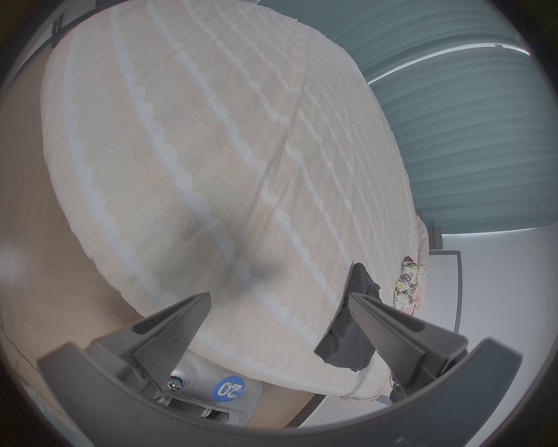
- Depth to point (310,248), please.
- approx. 21 centimeters
- So how far is point (249,126) from point (310,248)?
- approx. 18 centimeters
- What distance is point (307,198) from the camera at?
- approx. 21 centimeters
